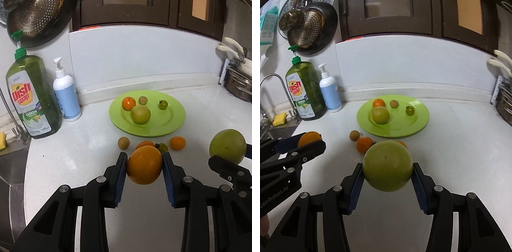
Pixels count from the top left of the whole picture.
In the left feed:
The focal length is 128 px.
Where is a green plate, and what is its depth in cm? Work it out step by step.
Pixel: (174, 123)
Endpoints: (108, 113), (185, 113)
Size in the image = 185 - 108 = 77 px
Actual size ≈ 22.2 cm
Distance from the camera = focal length × actual size / size in the image = 128 × 22.2 / 77 = 36.9 cm
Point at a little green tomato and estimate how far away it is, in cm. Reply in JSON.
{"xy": [163, 104], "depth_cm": 38.3}
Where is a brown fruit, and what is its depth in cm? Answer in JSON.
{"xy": [123, 143], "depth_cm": 27.0}
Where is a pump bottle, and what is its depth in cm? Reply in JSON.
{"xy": [66, 98], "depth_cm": 28.8}
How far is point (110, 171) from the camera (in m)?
0.089
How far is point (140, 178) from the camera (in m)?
0.098
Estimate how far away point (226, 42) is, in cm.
53.0
